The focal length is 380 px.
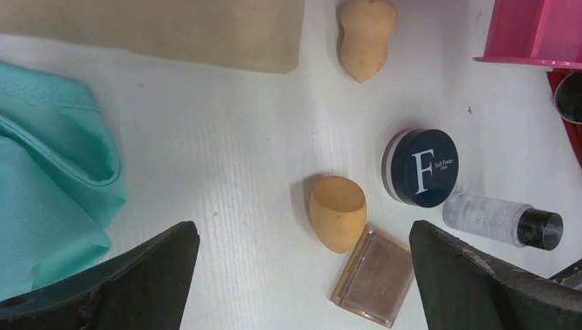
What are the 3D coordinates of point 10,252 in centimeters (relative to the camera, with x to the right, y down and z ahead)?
(-11.6, 3.6, 15.7)

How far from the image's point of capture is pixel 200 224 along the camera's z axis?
0.236 metres

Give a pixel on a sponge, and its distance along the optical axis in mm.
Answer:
(337, 212), 242 mm

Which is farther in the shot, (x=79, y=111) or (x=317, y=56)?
(x=317, y=56)

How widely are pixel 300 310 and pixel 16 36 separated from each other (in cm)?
23.6

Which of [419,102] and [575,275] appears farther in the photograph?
[575,275]

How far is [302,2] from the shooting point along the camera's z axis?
237mm

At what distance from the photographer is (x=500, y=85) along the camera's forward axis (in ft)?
1.209

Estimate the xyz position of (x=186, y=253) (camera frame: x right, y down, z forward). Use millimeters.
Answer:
(-38, 32, 135)

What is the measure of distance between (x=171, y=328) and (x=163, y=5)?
16.1 centimetres

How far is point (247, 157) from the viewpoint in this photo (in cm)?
24.8

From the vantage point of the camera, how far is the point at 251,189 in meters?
0.251

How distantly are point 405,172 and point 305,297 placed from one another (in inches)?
4.76

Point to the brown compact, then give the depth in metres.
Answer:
(374,275), 0.297 metres

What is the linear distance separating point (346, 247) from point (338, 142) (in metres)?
0.077

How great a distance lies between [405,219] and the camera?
321mm

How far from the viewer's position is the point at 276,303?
0.266m

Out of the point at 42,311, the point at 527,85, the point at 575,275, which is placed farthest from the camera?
the point at 575,275

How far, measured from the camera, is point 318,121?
0.891 feet
